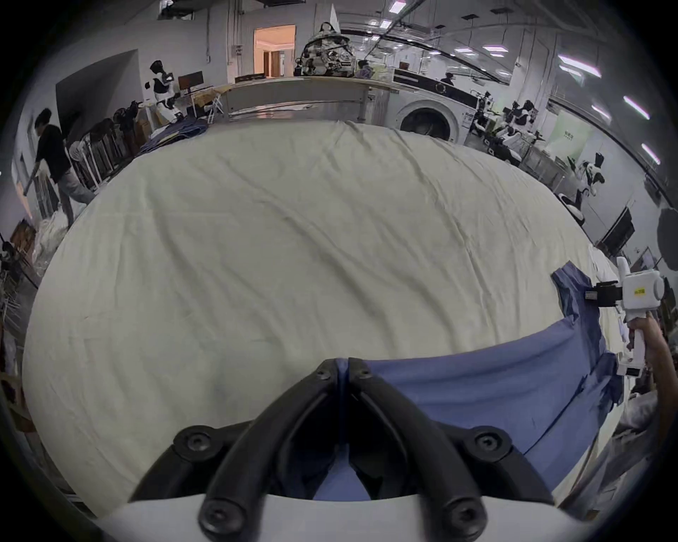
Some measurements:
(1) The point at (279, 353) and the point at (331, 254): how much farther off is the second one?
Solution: 6.6 cm
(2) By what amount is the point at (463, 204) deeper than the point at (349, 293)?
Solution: 13.0 cm
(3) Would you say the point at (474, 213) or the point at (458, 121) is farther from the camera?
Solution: the point at (458, 121)
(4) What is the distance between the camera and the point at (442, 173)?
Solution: 39.7 cm
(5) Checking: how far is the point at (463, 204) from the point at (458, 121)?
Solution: 115.2 cm
